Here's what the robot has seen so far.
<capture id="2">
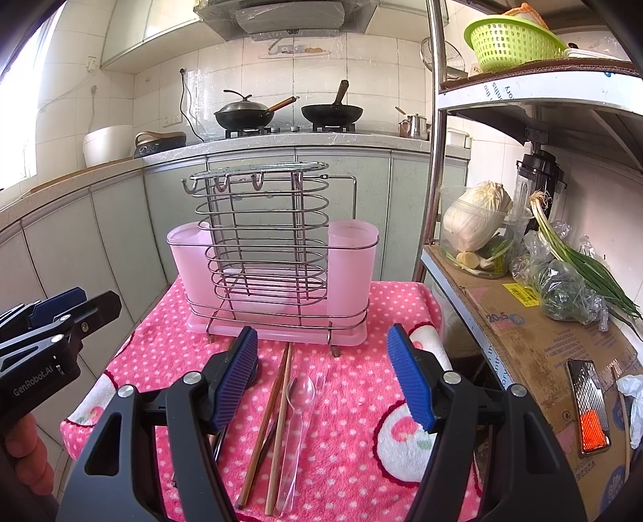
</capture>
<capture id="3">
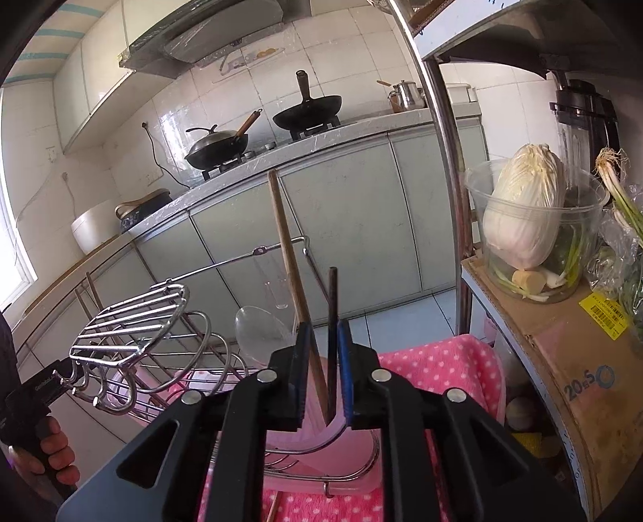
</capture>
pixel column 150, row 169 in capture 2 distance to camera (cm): 91.5
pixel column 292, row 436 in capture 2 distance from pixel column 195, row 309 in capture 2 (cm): 22.9
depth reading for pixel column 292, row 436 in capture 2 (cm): 21.3
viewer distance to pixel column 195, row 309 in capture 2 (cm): 33.4
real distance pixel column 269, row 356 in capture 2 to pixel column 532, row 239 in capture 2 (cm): 53.8
